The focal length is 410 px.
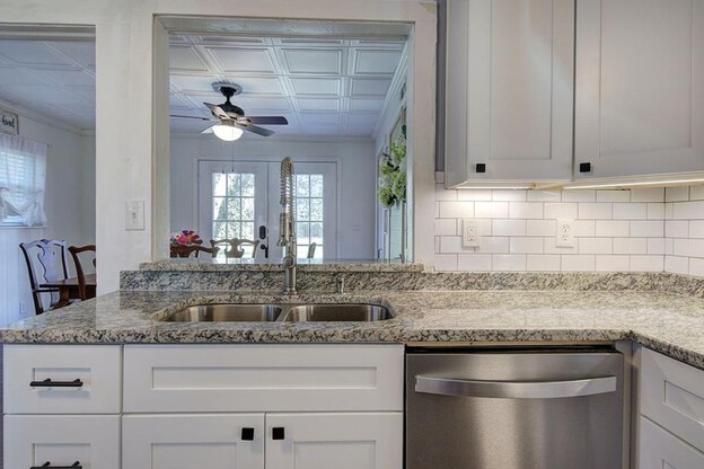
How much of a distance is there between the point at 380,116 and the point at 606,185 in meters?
3.37

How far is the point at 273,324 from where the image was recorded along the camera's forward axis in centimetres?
113

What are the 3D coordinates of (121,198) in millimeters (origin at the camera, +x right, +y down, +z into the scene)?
(-916, -141, 1638)

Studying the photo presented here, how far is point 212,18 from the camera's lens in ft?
5.40

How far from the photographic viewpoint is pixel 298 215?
5677mm

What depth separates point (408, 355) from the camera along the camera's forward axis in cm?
107

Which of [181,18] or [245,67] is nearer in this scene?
[181,18]

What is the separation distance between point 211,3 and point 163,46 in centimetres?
28

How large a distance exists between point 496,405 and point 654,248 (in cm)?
113

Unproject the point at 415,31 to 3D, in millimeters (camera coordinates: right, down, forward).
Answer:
(258, -822, 1658)

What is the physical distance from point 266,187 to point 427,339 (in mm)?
4865

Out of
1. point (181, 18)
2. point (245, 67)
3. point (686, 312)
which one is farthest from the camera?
point (245, 67)

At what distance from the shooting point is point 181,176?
18.4ft

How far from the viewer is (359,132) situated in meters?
5.40

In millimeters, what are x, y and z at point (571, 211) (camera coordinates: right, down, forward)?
(892, -94, 1670)

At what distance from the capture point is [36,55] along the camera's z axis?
116 inches

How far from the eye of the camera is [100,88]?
1.61 metres

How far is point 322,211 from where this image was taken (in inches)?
226

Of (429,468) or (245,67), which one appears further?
(245,67)

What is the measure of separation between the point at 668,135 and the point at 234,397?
1.46 metres

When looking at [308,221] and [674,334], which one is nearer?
[674,334]

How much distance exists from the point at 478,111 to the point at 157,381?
1.28 metres

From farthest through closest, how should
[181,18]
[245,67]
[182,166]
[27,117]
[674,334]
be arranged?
[182,166] > [27,117] > [245,67] > [181,18] > [674,334]
